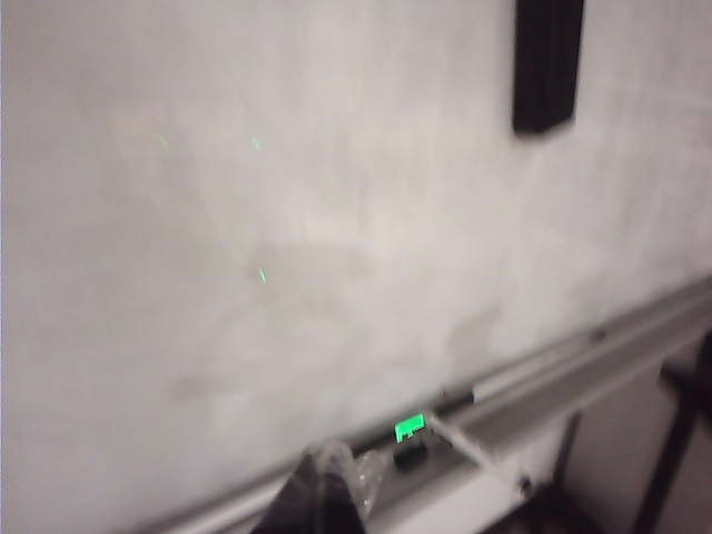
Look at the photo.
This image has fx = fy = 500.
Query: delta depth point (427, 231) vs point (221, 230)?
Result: 116 mm
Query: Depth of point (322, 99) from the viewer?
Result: 313 mm
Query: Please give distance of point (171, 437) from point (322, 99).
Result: 247 mm
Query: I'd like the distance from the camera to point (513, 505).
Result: 1578 mm
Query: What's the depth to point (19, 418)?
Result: 279 mm
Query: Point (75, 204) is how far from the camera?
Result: 252 mm
